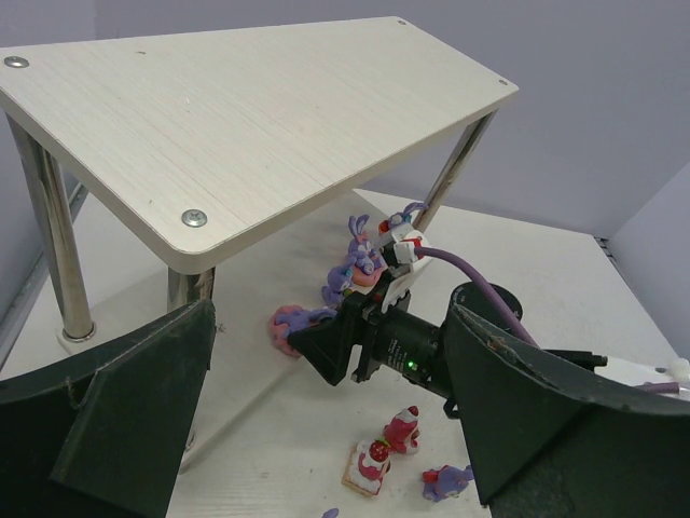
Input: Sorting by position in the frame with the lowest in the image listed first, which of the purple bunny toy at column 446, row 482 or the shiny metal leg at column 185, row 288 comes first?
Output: The purple bunny toy
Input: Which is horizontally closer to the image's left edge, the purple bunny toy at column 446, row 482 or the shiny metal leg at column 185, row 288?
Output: The shiny metal leg
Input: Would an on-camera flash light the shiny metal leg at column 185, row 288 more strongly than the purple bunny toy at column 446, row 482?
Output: Yes
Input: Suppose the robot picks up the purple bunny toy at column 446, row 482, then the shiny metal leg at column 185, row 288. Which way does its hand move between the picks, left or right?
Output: Left
